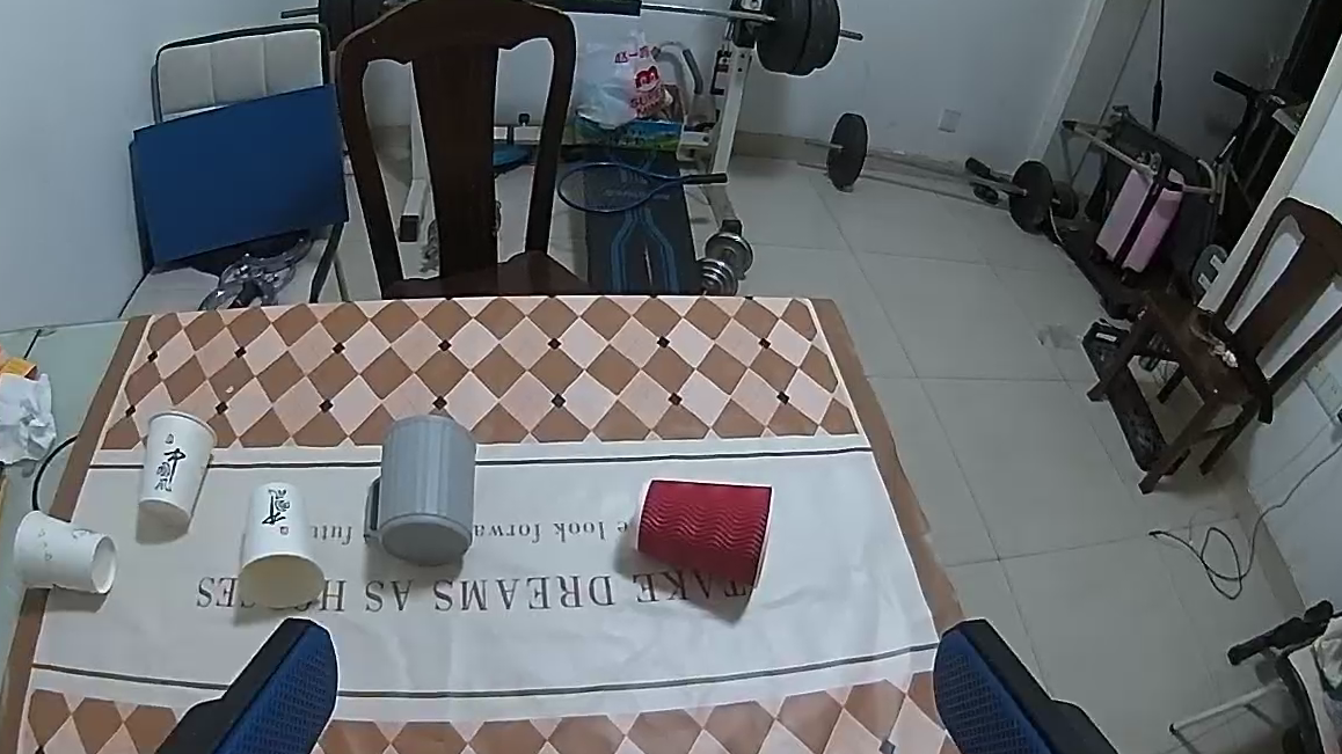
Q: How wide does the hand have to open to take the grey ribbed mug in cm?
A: A grasp on the grey ribbed mug requires a jaw opening of about 8.6 centimetres.
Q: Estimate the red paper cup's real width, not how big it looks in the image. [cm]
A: The estimated width of the red paper cup is 7.2 centimetres.
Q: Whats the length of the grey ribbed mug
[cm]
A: The longest measurement of the grey ribbed mug is around 12.9 centimetres.
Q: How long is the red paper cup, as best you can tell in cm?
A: The maximum extent of the red paper cup is roughly 10.5 centimetres.
